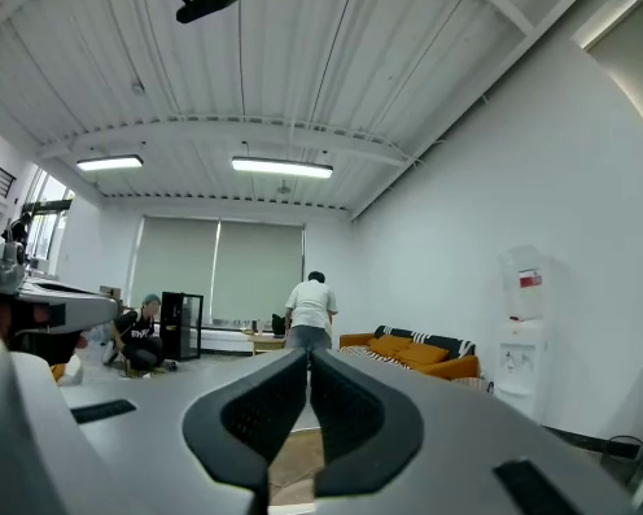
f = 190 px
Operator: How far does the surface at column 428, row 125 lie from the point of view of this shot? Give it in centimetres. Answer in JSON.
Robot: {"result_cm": 167.0}
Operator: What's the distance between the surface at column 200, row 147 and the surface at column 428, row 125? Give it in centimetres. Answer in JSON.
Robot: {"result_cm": 266.5}
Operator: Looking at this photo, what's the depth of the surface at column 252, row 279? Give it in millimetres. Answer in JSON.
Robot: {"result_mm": 3475}
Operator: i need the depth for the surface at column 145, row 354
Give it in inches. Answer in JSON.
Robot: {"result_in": 61.8}
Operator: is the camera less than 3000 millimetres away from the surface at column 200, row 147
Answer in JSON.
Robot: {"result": true}
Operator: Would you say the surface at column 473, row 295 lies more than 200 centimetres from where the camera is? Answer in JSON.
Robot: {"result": false}
